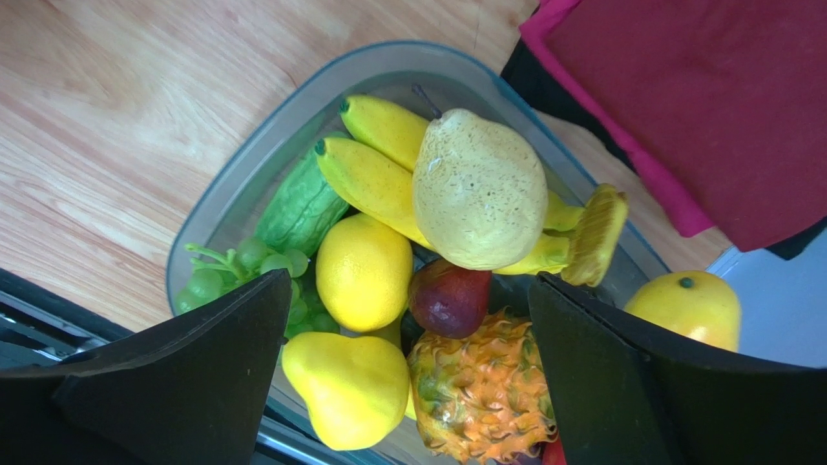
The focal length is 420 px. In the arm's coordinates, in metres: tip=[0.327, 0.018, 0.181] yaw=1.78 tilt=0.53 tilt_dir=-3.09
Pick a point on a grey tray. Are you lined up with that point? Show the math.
Grey tray: pixel (229, 198)
Going straight down, the gripper lands at: (391, 197)
Error right in the image ≈ -0.091 m
Error up in the image ≈ 0.004 m
Image right, in the arm's axes = (cos(yaw), sin(yaw)) = (cos(1.78), sin(1.78)) = (-0.208, 0.978)
Image up, in the arm's axes = (-sin(yaw), cos(yaw)) = (-0.978, -0.208)
Move = error right · image right + error up · image up = -0.091 · (-0.208, 0.978) + 0.004 · (-0.978, -0.208) = (0.015, -0.090) m
Target = tip + move = (0.327, 0.018) + (0.015, -0.090) = (0.342, -0.072) m
Length of the move = √(0.015² + (-0.090)²) = 0.091 m
Lined up (within 0.02 m)? 0.091 ≥ 0.02, so no
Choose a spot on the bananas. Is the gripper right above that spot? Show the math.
Bananas: pixel (374, 179)
Going straight down, the gripper lands at: (391, 197)
Error right in the image ≈ -0.010 m
Error up in the image ≈ 0.012 m
Image right, in the arm's axes = (cos(yaw), sin(yaw)) = (cos(1.78), sin(1.78)) = (-0.208, 0.978)
Image up, in the arm's axes = (-sin(yaw), cos(yaw)) = (-0.978, -0.208)
Move = error right · image right + error up · image up = -0.010 · (-0.208, 0.978) + 0.012 · (-0.978, -0.208) = (-0.010, -0.012) m
Target = tip + move = (0.327, 0.018) + (-0.010, -0.012) = (0.317, 0.006) m
Length of the move = √((-0.010)² + (-0.012)²) = 0.016 m
Lined up (within 0.02 m)? 0.016 < 0.02, so yes
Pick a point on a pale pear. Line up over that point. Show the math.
Pale pear: pixel (478, 188)
Going straight down, the gripper lands at: (391, 197)
Error right in the image ≈ 0.039 m
Error up in the image ≈ 0.017 m
Image right, in the arm's axes = (cos(yaw), sin(yaw)) = (cos(1.78), sin(1.78)) = (-0.208, 0.978)
Image up, in the arm's axes = (-sin(yaw), cos(yaw)) = (-0.978, -0.208)
Move = error right · image right + error up · image up = 0.039 · (-0.208, 0.978) + 0.017 · (-0.978, -0.208) = (-0.025, 0.035) m
Target = tip + move = (0.327, 0.018) + (-0.025, 0.035) = (0.302, 0.053) m
Length of the move = √((-0.025)² + 0.035²) = 0.043 m
Lined up to begin with (within 0.02 m)? 0.043 ≥ 0.02, so no
